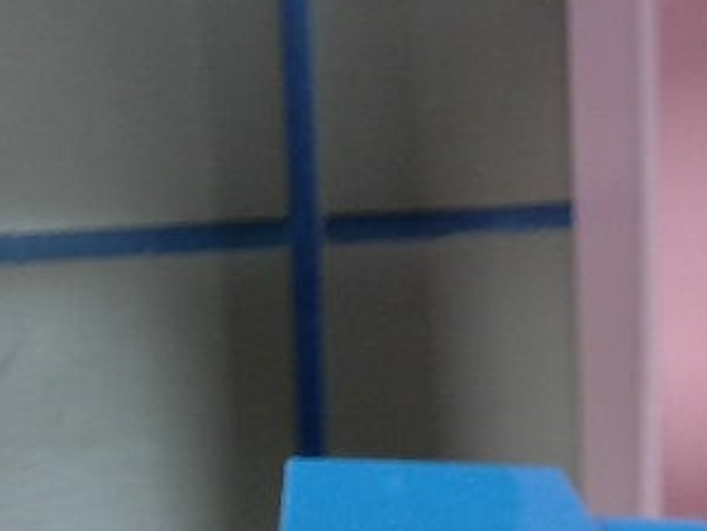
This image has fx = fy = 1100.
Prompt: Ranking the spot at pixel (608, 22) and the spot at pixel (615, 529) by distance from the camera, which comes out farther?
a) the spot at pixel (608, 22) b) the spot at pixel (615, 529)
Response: a

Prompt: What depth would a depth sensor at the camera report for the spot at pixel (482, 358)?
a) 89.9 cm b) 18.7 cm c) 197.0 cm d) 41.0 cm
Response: d

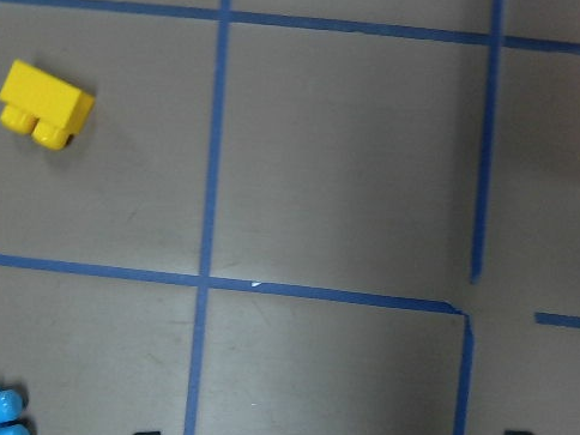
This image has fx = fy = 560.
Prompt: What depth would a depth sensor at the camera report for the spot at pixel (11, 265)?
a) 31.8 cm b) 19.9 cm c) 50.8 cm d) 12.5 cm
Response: c

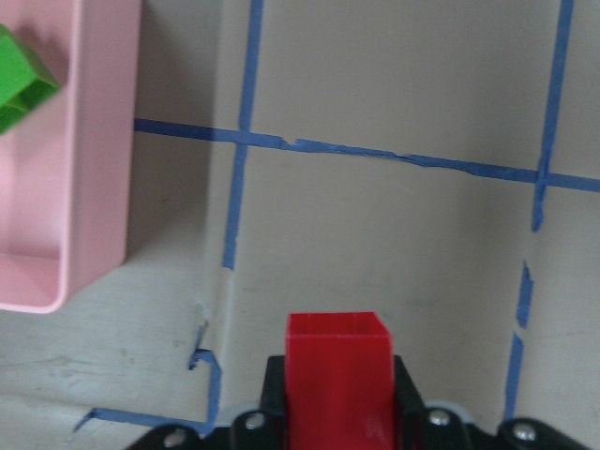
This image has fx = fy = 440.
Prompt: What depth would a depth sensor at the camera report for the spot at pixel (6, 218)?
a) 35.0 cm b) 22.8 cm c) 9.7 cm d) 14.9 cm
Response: a

